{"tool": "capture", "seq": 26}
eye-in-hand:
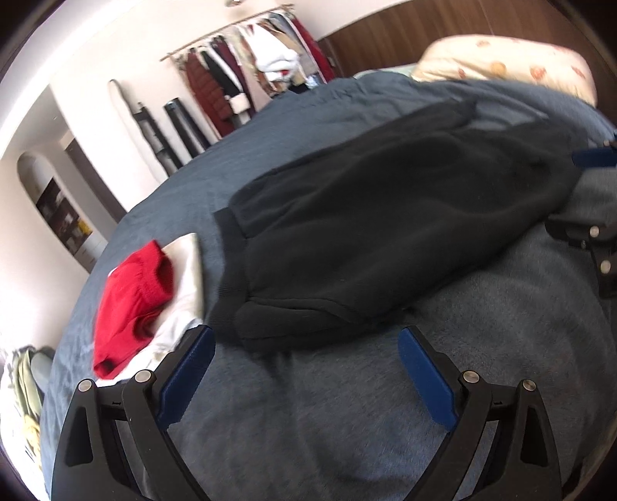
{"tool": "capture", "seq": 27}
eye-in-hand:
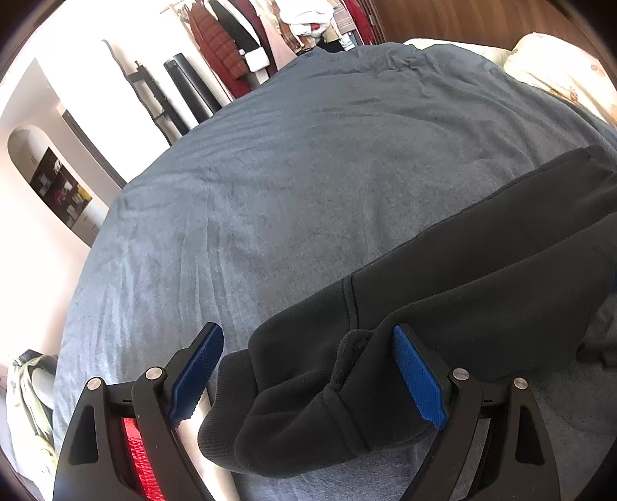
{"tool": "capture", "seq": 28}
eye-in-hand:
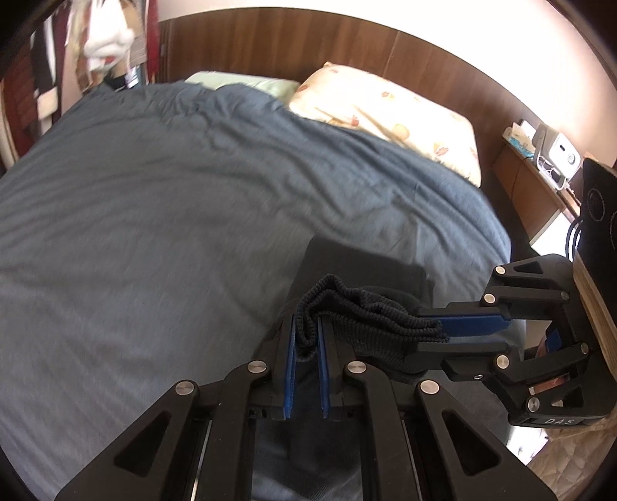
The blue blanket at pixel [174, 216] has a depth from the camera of 12.8 inches.
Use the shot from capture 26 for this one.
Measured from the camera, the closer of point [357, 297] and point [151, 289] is point [357, 297].
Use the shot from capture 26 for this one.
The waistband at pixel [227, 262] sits 8.0 inches from the camera.
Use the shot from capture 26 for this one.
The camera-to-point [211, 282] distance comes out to 9.5 inches.
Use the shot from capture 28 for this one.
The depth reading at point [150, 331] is 8.6 inches.
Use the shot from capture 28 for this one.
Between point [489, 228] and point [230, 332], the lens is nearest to point [230, 332].
